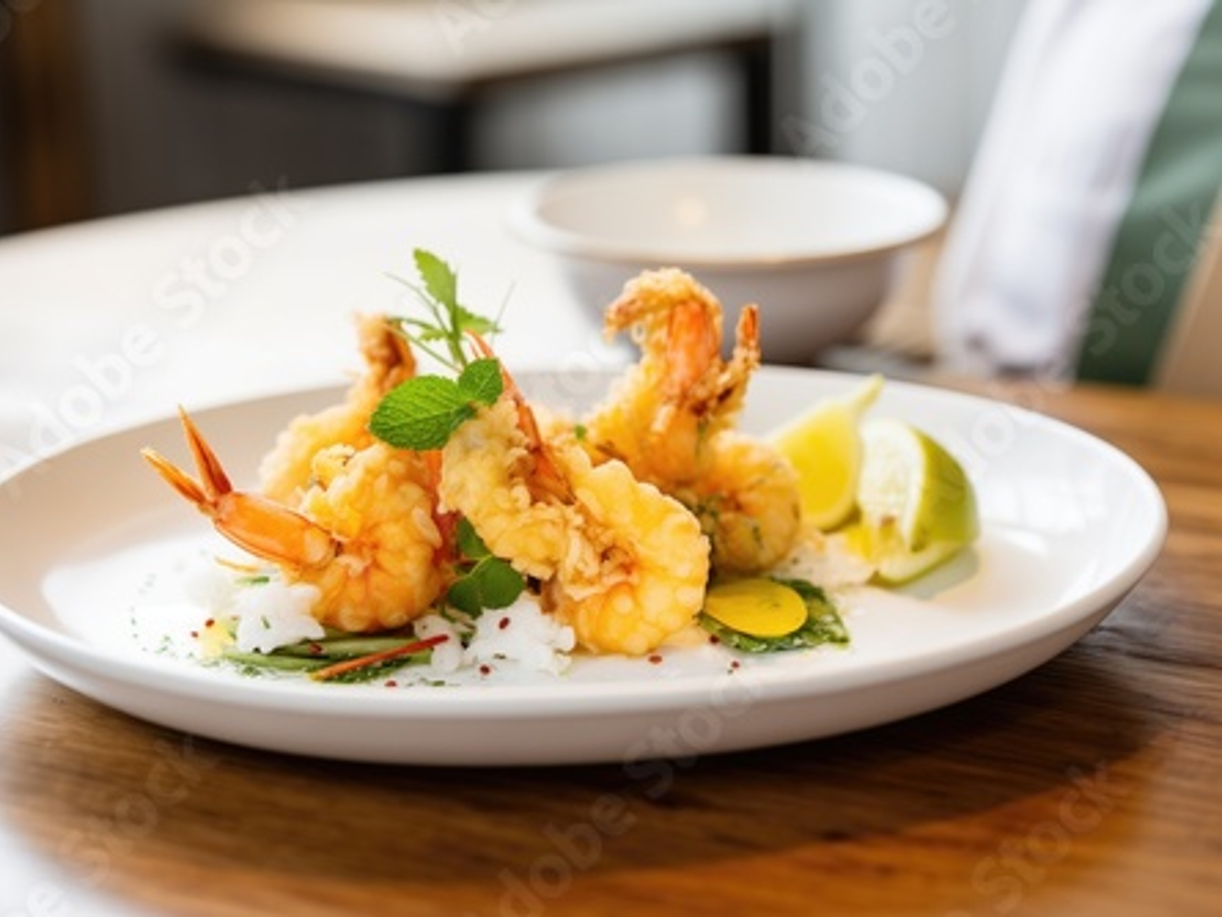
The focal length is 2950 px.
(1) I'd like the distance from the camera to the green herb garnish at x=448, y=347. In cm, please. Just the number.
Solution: 66.0
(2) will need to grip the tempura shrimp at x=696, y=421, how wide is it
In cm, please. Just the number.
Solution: 3.7
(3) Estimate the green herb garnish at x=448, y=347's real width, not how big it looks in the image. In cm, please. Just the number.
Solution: 2.5
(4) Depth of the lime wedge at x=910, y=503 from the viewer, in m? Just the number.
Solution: 0.688
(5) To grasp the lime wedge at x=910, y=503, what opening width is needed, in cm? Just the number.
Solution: 2.7
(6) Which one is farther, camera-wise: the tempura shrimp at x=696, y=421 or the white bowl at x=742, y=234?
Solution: white bowl
